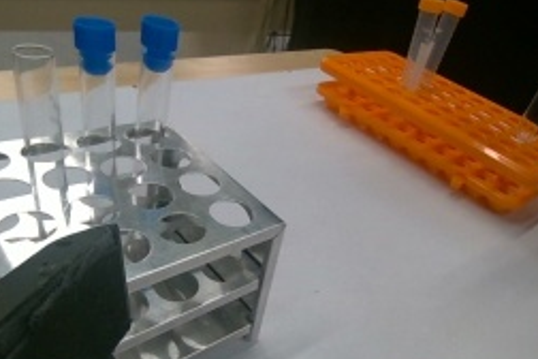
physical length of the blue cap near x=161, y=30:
1 in
